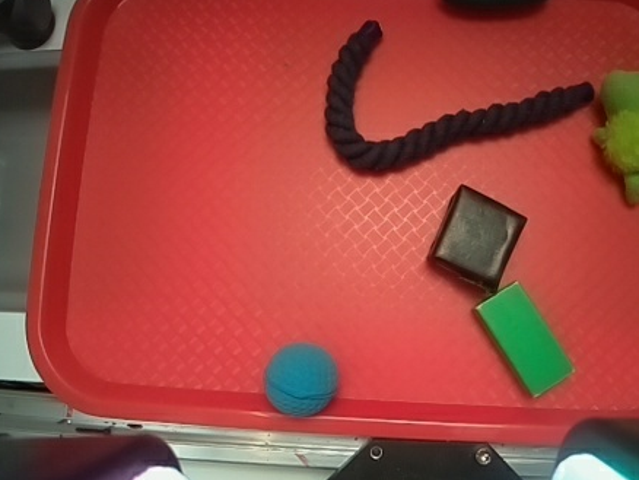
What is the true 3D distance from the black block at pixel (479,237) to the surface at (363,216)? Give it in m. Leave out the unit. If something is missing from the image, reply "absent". 0.072
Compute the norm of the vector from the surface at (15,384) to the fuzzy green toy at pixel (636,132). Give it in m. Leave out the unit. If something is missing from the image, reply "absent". 0.413
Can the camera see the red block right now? nope
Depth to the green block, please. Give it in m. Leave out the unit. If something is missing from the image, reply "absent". 0.262
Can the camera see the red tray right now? yep
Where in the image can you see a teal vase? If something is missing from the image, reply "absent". absent
